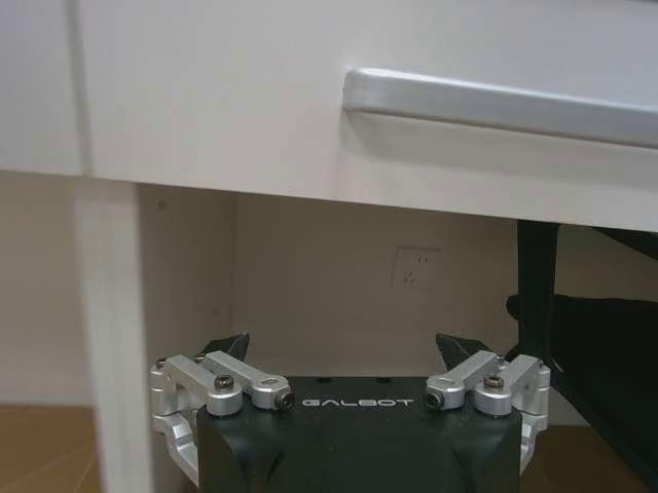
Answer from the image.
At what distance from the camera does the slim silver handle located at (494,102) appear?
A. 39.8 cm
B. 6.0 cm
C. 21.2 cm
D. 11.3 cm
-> C. 21.2 cm
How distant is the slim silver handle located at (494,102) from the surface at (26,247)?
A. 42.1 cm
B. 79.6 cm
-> B. 79.6 cm
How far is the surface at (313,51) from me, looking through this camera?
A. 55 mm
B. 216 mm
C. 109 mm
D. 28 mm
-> B. 216 mm
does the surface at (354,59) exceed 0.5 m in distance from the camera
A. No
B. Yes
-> A. No
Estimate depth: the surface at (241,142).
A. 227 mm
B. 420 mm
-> A. 227 mm
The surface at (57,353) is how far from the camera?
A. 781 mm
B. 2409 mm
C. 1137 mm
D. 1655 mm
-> A. 781 mm
